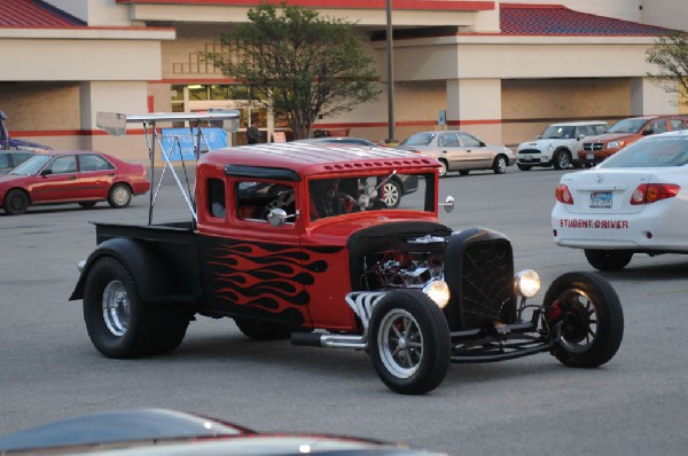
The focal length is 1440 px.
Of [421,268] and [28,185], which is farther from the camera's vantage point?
[28,185]

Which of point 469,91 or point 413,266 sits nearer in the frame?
point 413,266

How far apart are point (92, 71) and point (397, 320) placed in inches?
1628

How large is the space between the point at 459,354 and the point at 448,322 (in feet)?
0.91

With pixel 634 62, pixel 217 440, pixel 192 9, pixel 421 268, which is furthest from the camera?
pixel 634 62

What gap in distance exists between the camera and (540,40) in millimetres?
60219

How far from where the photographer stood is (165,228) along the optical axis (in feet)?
36.6

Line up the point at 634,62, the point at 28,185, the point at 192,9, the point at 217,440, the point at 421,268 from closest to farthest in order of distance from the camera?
the point at 217,440
the point at 421,268
the point at 28,185
the point at 192,9
the point at 634,62

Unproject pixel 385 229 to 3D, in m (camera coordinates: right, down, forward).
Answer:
(0.30, 0.01, 10.15)

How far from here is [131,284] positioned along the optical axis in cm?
1100

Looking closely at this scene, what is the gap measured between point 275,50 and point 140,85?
16.6 ft

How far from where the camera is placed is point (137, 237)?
445 inches

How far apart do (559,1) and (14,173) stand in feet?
135

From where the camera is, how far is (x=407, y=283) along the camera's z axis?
1000 centimetres

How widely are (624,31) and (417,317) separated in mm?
57653

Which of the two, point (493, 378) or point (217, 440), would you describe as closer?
point (217, 440)

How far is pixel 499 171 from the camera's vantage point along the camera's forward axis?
151 ft

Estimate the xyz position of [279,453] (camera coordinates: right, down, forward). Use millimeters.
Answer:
(-135, 471, 3006)

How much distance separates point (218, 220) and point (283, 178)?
72 centimetres

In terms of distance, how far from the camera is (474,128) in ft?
193

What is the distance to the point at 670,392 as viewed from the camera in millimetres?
9367

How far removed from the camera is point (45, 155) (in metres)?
31.6

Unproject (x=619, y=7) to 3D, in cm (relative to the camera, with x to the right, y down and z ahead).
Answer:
(1339, -1072, 6981)
